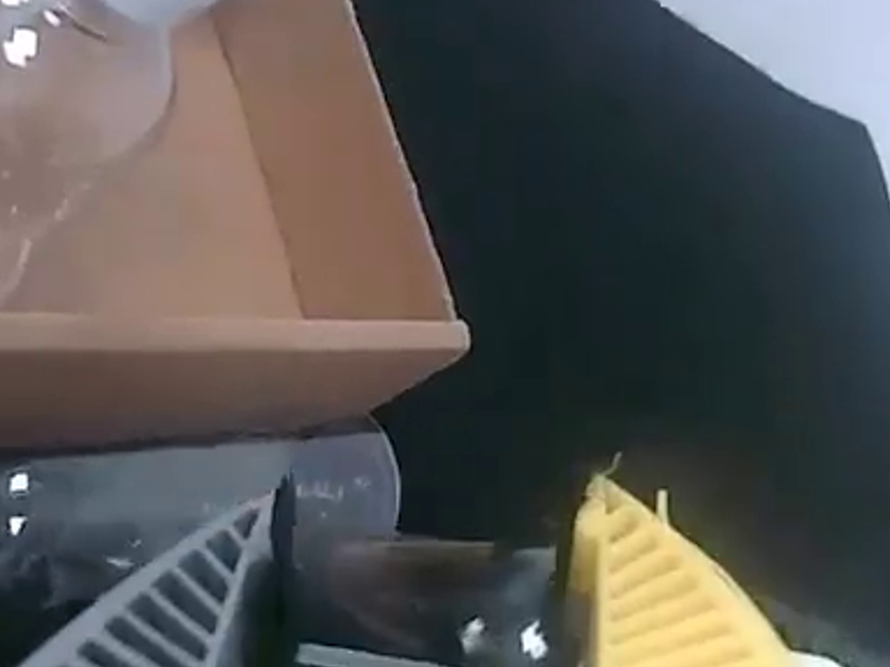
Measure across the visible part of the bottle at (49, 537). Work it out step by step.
True size ≈ 3.2 cm
Edges: (46, 454), (53, 607)
Size in pixels = √((53 - 46)² + (607 - 454)²) = 153 px
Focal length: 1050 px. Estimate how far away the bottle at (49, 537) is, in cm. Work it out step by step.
Distance = focal length × true size / size in pixels = 1050 × 3.2 / 153 = 22.0 cm
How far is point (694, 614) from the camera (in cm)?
10.6
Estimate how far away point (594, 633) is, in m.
0.11
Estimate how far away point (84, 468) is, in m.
0.22
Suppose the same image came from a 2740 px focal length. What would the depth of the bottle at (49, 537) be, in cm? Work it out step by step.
Distance = focal length × true size / size in pixels = 2740 × 3.2 / 153 = 57.3 cm
